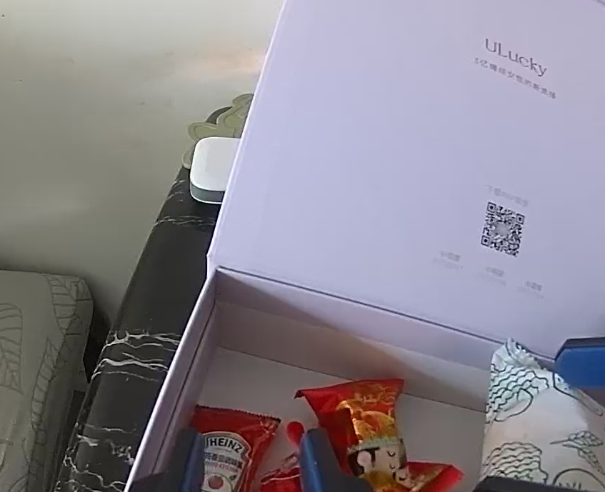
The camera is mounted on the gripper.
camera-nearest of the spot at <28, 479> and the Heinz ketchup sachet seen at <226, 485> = the Heinz ketchup sachet seen at <226, 485>
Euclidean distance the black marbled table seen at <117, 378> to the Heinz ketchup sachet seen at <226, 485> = 3.1 inches
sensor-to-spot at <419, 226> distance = 6.7 inches
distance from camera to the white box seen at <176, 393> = 5.5 inches
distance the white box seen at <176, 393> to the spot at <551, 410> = 5.3 inches
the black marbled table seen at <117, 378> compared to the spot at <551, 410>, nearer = the spot at <551, 410>
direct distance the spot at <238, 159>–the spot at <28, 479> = 17.8 inches
